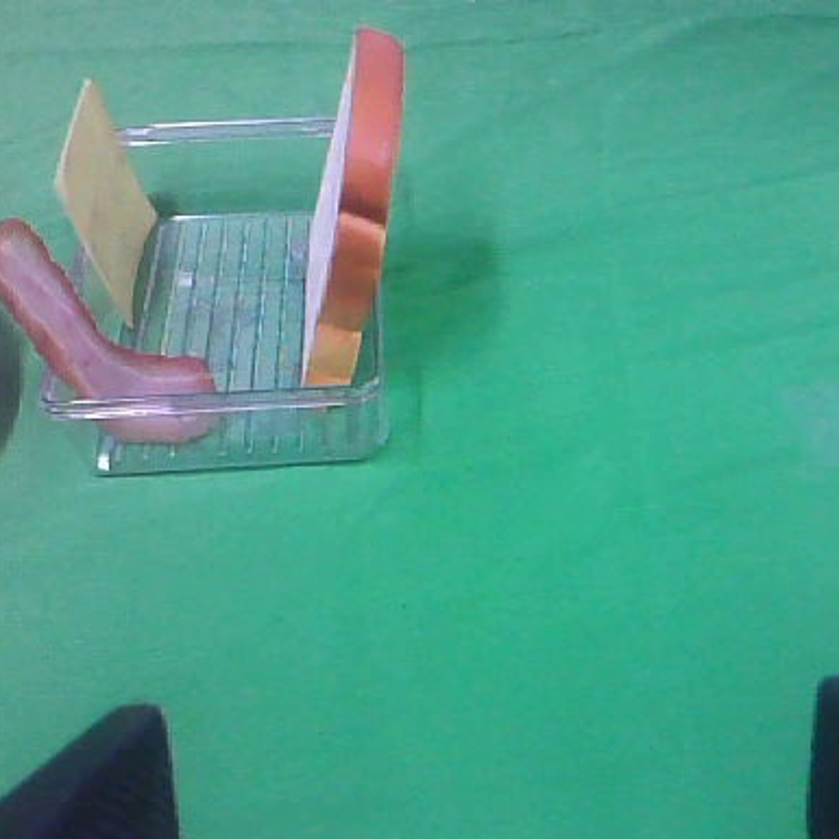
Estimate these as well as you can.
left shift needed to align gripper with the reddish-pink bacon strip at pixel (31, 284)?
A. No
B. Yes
B.
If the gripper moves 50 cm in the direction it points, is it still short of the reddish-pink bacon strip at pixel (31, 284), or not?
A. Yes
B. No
B.
